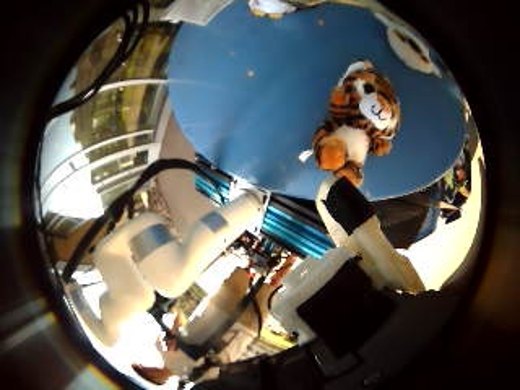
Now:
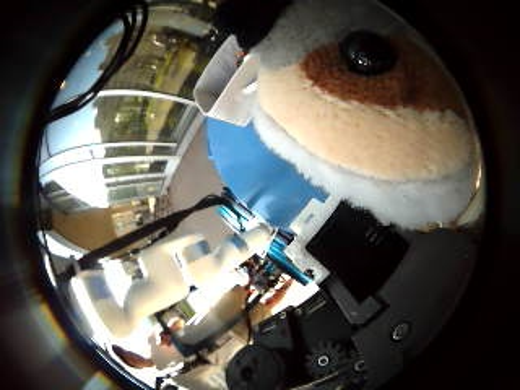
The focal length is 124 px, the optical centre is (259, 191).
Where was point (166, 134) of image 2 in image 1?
[141, 121]
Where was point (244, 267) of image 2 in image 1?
[239, 247]
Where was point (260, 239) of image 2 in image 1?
[248, 212]
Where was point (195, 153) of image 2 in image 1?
[174, 134]
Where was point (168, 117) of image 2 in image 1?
[142, 105]
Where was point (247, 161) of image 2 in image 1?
[213, 104]
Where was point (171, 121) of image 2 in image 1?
[146, 108]
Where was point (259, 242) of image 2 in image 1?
[246, 217]
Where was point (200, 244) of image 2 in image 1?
[154, 230]
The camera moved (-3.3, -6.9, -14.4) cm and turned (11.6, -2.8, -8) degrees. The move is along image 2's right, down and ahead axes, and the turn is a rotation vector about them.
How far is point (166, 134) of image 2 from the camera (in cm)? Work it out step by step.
In image 1: (141, 121)
Lens distortion: too large to triangulate
Estimated depth: about 193.1 cm
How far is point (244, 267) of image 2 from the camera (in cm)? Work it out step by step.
In image 1: (239, 247)
Lens distortion: too large to triangulate
Estimated depth: about 80.4 cm
